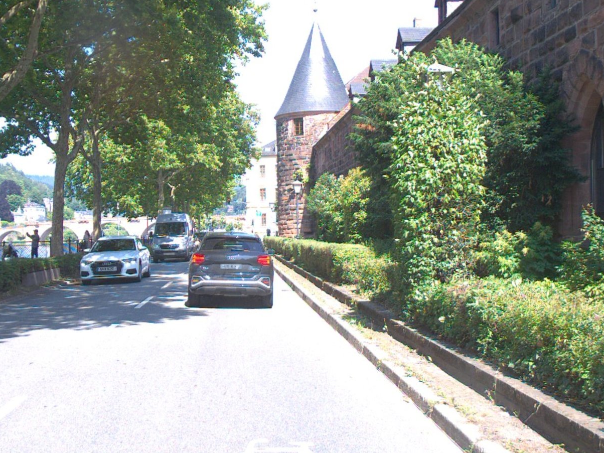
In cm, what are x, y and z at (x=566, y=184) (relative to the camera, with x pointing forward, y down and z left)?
(2014, -97, -646)

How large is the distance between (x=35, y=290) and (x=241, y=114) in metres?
54.7

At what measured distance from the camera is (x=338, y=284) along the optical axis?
18107mm

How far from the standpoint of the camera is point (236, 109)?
75.8 m

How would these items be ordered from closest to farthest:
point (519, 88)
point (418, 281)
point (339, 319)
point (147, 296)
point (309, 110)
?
point (418, 281) < point (339, 319) < point (147, 296) < point (519, 88) < point (309, 110)

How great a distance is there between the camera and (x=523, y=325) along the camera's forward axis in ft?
22.3

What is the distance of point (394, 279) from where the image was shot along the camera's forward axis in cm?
1326

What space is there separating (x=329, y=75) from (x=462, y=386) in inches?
2749

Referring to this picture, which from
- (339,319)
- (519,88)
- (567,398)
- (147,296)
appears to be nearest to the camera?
(567,398)

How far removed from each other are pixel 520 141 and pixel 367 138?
6.48 metres

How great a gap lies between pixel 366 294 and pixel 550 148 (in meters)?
7.27

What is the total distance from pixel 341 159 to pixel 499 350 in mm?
51317

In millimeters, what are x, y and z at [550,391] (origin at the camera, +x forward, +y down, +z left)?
(5985, 1140, -1801)

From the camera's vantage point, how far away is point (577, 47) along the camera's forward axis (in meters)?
20.1

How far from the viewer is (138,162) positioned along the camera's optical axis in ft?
230

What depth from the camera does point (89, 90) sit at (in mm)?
43948

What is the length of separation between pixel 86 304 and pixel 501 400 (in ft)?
42.1

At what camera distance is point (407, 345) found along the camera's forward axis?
10035 mm

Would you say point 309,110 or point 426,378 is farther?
point 309,110

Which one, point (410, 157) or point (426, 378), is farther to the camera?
point (410, 157)

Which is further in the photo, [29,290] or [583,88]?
[29,290]

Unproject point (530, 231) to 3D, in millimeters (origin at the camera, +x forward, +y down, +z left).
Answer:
(20599, 117, -5718)

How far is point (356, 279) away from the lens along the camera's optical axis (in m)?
18.0
